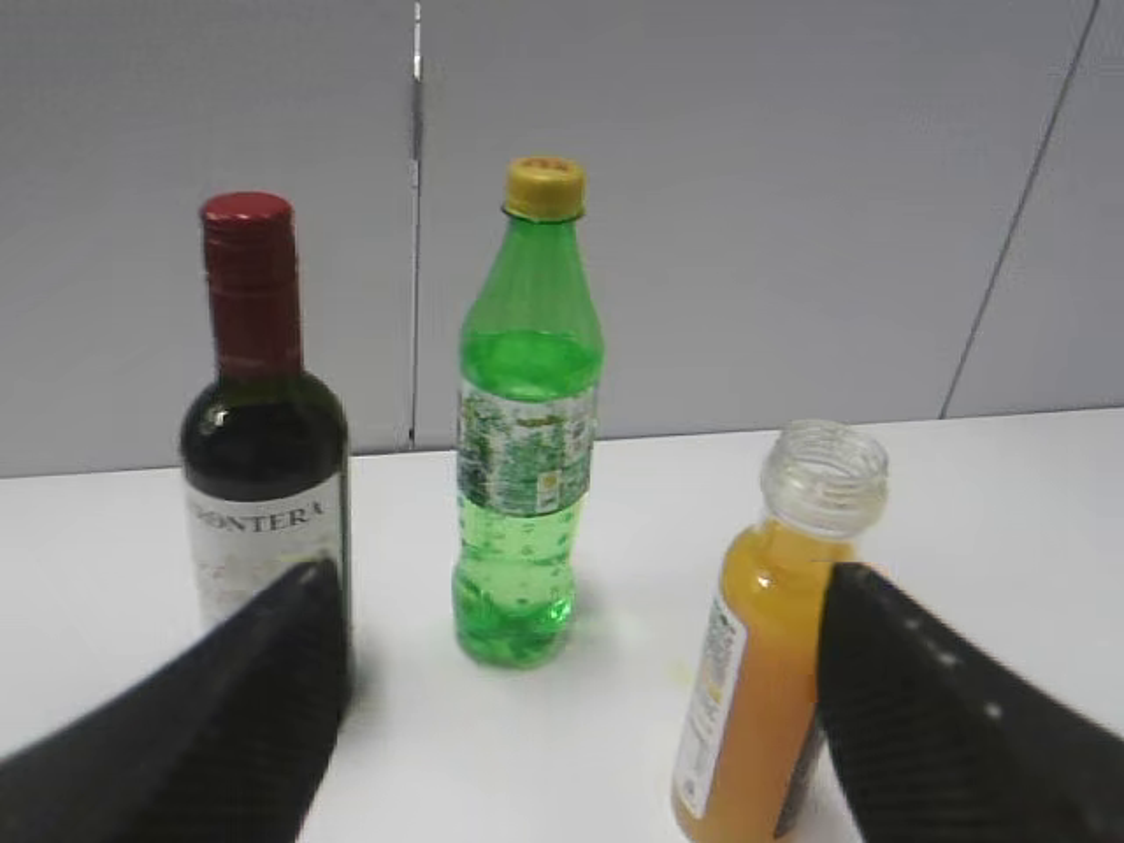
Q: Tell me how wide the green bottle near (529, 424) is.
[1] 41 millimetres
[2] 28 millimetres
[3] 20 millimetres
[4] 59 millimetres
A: [4]
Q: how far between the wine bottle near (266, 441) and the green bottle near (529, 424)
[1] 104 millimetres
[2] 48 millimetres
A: [1]
